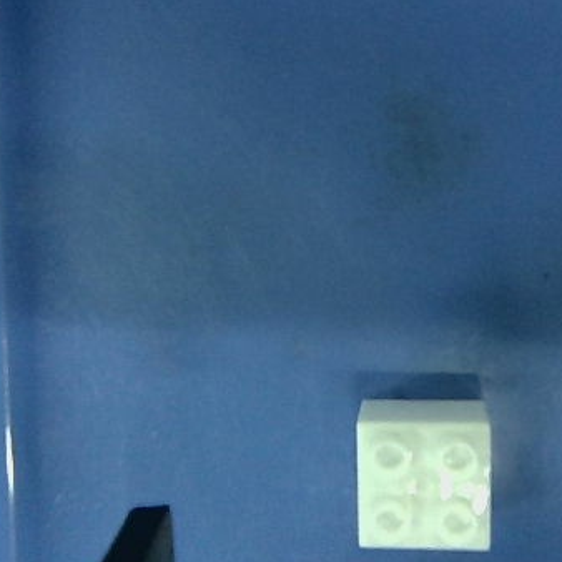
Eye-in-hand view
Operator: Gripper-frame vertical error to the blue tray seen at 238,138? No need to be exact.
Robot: 8 centimetres up.
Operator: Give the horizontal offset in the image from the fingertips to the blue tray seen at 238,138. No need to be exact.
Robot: 4 centimetres to the left.
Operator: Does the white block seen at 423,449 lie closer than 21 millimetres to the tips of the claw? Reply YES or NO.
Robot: NO
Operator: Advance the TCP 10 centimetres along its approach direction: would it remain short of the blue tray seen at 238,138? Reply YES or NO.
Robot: NO
